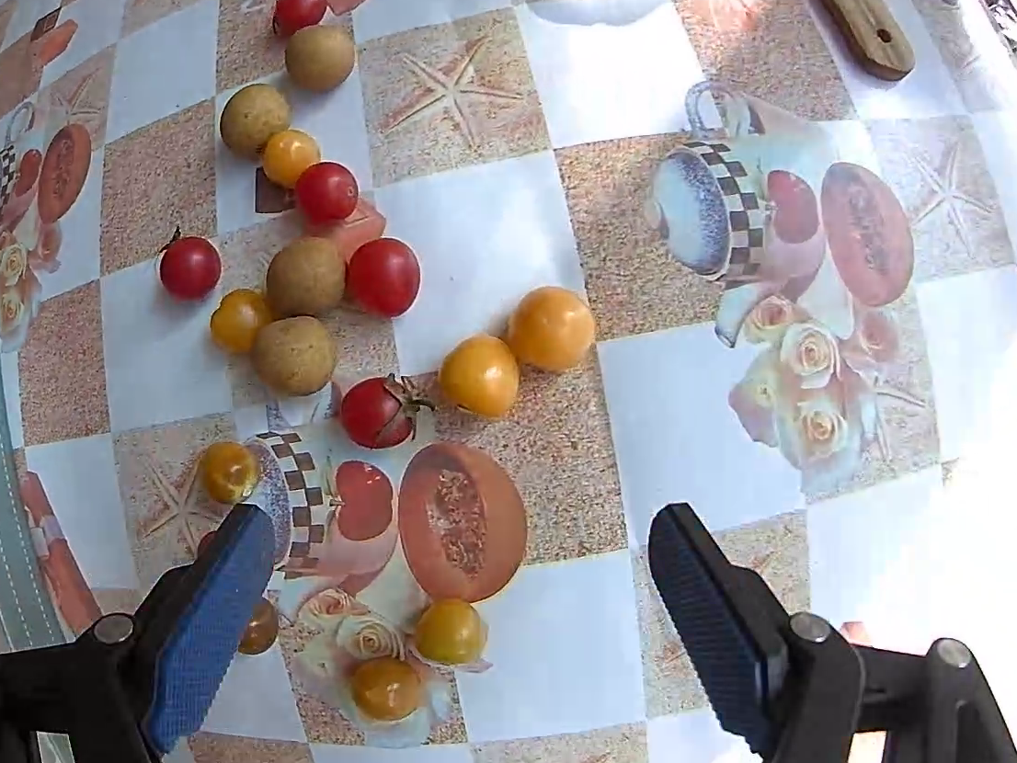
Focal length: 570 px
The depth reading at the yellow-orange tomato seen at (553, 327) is 15 centimetres.
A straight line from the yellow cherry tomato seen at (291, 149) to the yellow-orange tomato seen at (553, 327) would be 10 centimetres long.
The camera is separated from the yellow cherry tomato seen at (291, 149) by 17 centimetres.
